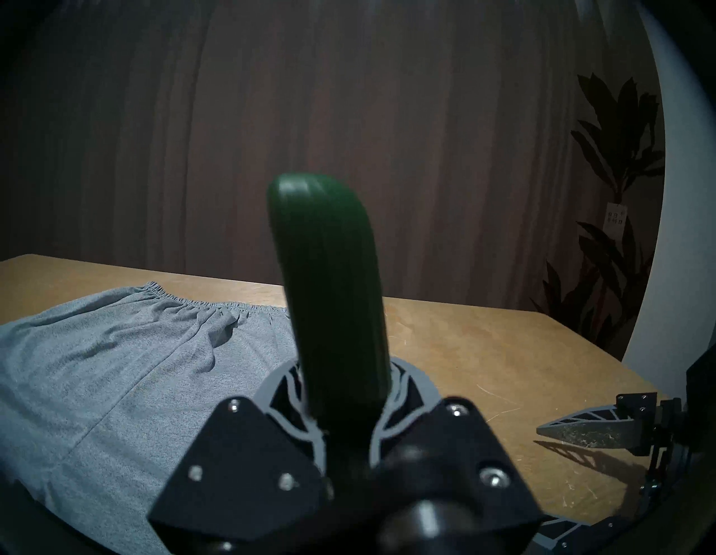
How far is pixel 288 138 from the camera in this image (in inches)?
40.20

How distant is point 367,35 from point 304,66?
10.85 inches

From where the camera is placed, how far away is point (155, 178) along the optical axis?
3.305 feet

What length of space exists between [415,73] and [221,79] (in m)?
0.758

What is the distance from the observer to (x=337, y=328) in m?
0.075

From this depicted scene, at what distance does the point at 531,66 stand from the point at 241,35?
46.63 inches

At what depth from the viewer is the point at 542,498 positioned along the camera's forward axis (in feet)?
0.453

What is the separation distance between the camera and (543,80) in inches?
36.63

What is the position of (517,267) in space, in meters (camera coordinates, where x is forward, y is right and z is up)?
(1.119, 0.706, 0.035)

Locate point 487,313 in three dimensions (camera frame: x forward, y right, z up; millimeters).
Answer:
(491, 250, -69)

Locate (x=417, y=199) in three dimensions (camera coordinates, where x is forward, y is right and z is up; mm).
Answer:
(1059, 254, 303)

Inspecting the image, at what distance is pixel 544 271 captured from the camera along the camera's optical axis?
1.126 m

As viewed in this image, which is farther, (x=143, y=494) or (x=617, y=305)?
(x=617, y=305)

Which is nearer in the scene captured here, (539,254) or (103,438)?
(103,438)

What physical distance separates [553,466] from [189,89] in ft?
4.661

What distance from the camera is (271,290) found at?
46.7 centimetres

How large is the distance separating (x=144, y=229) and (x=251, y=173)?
526 mm

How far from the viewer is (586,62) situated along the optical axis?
2.957 feet

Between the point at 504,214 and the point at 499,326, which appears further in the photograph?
the point at 504,214

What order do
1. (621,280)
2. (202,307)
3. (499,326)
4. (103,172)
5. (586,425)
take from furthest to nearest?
(103,172) → (621,280) → (499,326) → (202,307) → (586,425)

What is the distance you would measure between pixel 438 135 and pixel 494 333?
871 millimetres

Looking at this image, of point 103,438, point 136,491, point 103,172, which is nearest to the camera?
point 136,491

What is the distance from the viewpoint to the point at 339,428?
8.4 centimetres
